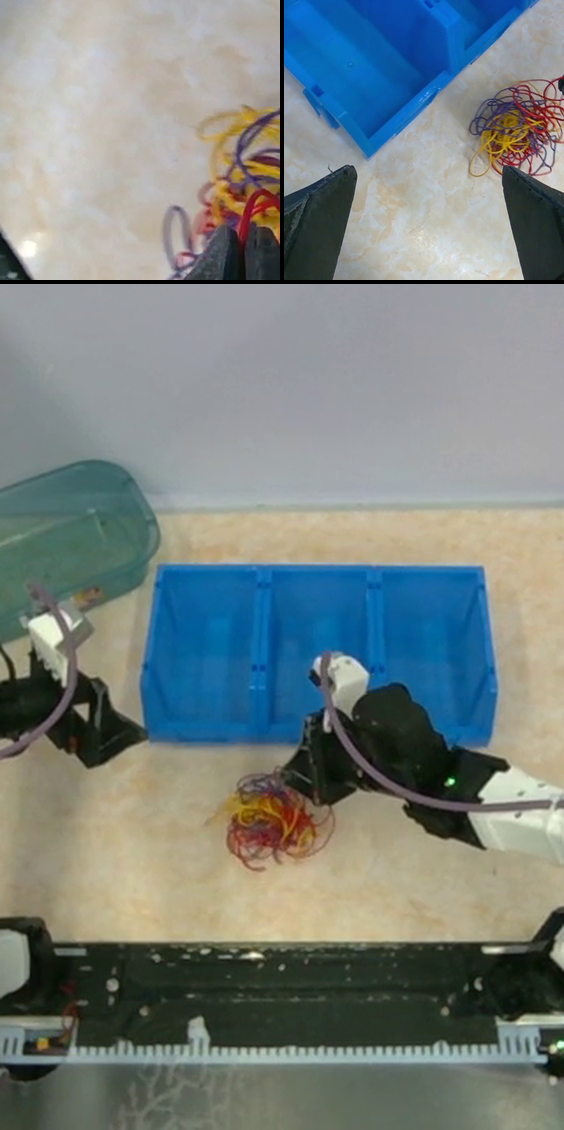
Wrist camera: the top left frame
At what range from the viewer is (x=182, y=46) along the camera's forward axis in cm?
31.9

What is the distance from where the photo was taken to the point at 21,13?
410 millimetres

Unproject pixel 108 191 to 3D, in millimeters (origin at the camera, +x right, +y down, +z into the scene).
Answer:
(-16, 29, 340)

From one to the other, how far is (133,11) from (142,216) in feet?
0.381

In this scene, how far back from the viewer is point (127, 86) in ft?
1.119

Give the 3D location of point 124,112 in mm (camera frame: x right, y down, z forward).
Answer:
(-7, -15, 340)

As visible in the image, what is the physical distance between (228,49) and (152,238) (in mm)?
106

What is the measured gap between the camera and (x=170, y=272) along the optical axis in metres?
0.305

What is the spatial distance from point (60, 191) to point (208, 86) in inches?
4.58

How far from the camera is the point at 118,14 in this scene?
35.3 cm

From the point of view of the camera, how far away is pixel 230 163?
0.282 meters

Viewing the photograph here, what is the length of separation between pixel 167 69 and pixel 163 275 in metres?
0.109

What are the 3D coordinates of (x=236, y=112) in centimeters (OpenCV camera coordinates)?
(4.8, -1.4, 29.0)

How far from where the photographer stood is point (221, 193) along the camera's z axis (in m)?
0.270

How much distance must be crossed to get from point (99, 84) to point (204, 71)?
7.4 cm

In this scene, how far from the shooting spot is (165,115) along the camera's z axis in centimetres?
32.0

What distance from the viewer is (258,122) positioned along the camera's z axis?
0.906 ft
